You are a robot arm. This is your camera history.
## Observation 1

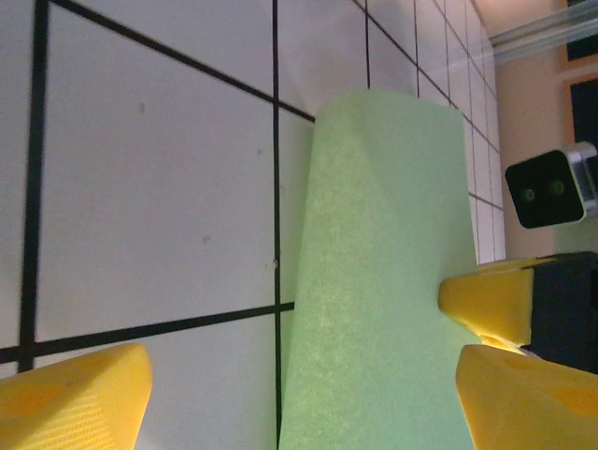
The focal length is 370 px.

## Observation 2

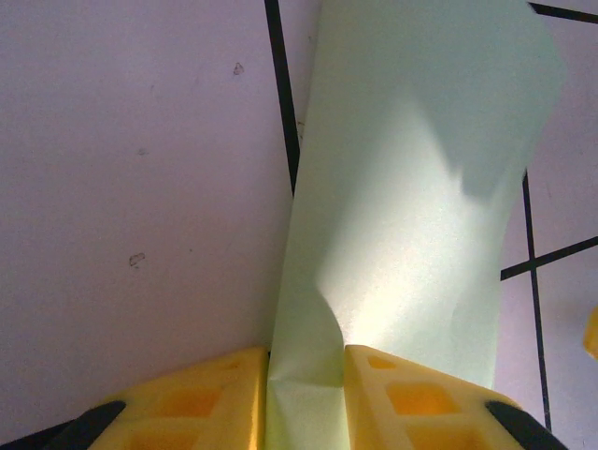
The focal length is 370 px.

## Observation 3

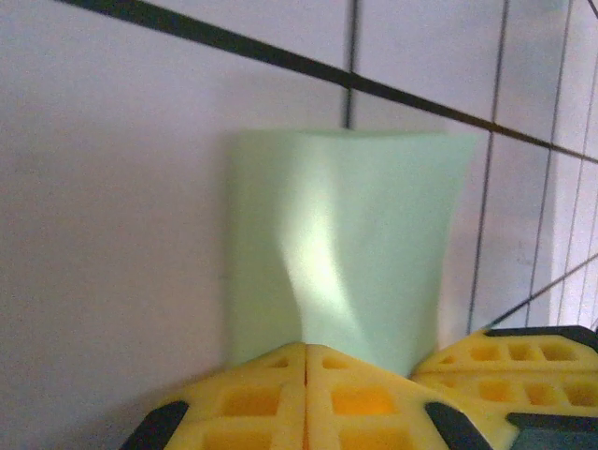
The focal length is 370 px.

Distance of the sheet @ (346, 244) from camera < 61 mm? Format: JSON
{"answer": false}
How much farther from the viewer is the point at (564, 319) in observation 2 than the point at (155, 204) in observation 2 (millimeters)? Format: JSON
{"answer_mm": 76}
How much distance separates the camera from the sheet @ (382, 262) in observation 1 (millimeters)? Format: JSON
{"answer_mm": 174}
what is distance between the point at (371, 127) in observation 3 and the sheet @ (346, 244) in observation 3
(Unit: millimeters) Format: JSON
{"answer_mm": 34}
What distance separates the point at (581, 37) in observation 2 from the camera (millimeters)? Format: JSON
{"answer_mm": 161}
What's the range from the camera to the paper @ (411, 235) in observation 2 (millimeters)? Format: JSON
{"answer_mm": 112}
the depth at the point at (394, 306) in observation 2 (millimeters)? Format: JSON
{"answer_mm": 109}
